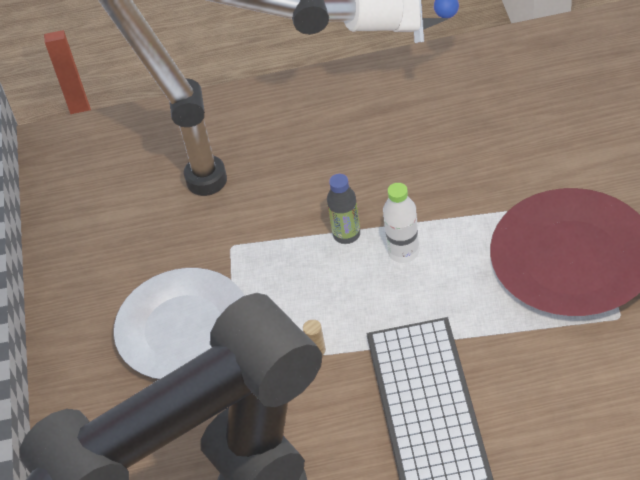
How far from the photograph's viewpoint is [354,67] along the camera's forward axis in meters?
2.480

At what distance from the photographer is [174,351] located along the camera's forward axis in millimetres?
2108

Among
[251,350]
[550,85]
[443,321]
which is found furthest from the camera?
[550,85]

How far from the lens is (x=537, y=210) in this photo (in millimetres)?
2195

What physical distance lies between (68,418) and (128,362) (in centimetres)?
36.3

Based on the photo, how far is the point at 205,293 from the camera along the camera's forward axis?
217.1 cm

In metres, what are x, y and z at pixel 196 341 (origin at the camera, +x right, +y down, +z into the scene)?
(-0.195, 0.160, 2.115)

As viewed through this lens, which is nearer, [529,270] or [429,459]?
[429,459]

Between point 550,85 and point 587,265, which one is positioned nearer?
point 587,265

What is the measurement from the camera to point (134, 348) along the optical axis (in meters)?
2.111

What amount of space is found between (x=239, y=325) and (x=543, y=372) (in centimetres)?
55.8

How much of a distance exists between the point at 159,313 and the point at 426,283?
1.419ft

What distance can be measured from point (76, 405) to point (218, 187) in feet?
1.531

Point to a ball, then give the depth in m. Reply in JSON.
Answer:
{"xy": [446, 8], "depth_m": 2.100}

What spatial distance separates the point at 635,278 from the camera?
6.838 ft

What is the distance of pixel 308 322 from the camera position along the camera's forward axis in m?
2.040

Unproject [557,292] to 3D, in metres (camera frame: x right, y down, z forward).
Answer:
(0.372, 0.082, 2.097)

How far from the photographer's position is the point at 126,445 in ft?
5.542

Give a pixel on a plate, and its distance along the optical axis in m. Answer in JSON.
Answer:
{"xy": [569, 251], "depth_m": 2.146}
